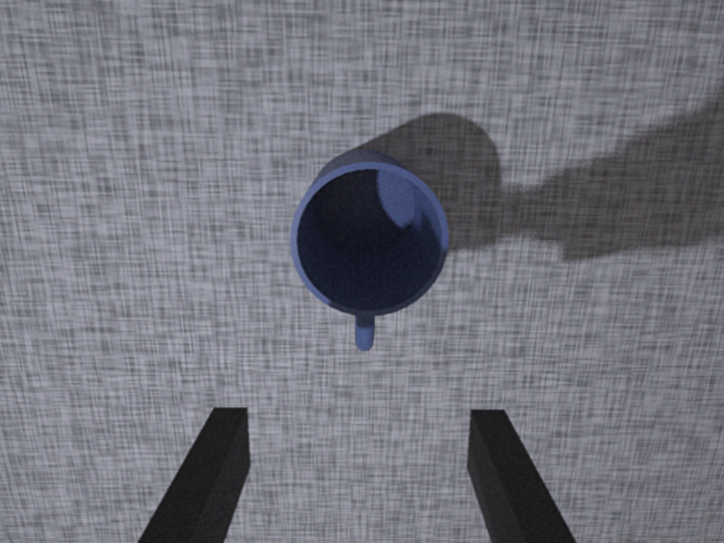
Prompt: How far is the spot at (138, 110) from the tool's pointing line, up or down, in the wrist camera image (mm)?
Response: 115 up

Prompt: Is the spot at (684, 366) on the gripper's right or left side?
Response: right

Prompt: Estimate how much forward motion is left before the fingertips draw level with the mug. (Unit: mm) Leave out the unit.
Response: 178

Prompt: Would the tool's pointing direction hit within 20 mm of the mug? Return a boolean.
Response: False

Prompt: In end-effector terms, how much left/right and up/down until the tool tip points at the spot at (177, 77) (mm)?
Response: 112 to the left, then 134 up

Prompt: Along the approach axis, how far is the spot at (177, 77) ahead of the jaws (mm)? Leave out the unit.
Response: 175

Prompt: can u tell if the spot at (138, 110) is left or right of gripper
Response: left

